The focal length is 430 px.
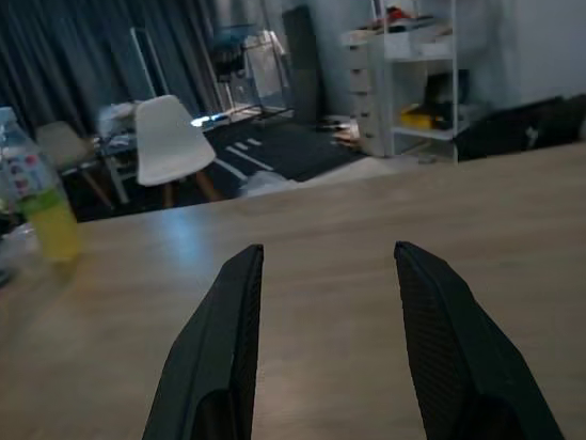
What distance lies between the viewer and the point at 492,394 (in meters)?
0.066

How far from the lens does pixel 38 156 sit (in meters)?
0.523

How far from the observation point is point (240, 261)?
3.75 inches

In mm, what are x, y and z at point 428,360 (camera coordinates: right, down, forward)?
(26, 27, 86)

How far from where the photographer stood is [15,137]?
1.674ft

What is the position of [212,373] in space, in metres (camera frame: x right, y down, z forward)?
(-0.012, 0.023, 0.067)

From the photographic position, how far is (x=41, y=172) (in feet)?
1.715

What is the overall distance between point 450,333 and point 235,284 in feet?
0.133

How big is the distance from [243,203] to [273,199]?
0.046 meters

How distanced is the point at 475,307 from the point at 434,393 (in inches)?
0.70

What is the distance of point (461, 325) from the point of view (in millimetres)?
76

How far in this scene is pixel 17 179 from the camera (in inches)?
20.25

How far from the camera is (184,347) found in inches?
2.98

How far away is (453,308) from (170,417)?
2.01 inches

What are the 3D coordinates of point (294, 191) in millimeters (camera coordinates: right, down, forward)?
(2, -41, 621)

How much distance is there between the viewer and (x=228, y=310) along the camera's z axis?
0.260 ft

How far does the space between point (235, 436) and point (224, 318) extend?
19 millimetres
